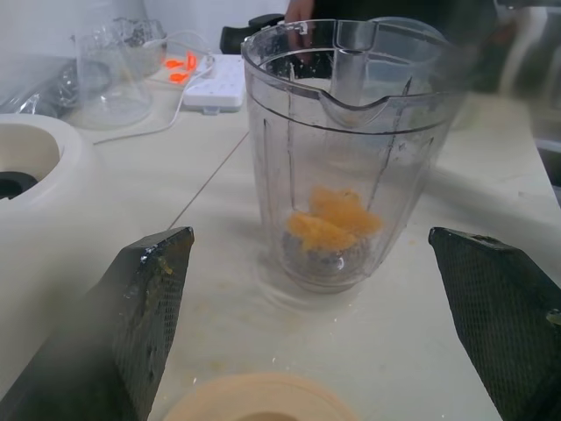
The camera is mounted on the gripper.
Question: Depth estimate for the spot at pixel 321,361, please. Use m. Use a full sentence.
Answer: The depth of the spot at pixel 321,361 is 0.231 m.

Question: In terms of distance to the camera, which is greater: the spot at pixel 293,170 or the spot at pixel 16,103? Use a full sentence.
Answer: In this photo, of the spot at pixel 293,170 and the spot at pixel 16,103, the more distant one is the spot at pixel 16,103.

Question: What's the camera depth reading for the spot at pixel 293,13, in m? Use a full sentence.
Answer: The camera sees the spot at pixel 293,13 at a depth of 0.736 m.

